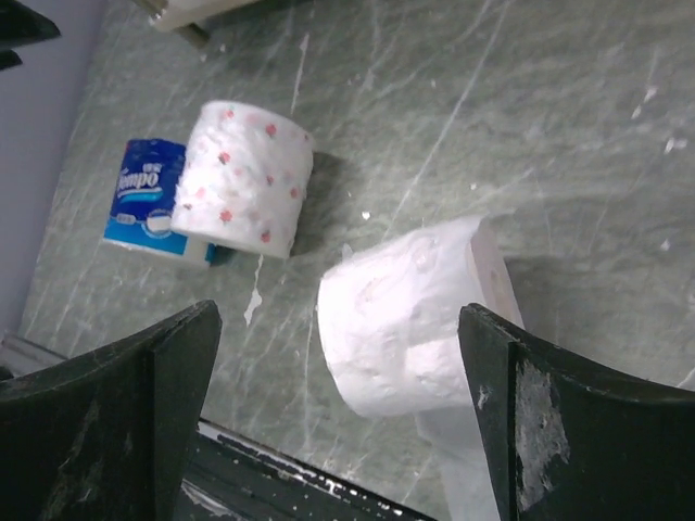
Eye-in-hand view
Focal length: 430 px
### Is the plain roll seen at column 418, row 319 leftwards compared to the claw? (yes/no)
No

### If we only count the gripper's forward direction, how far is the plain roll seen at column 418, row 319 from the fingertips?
35 mm

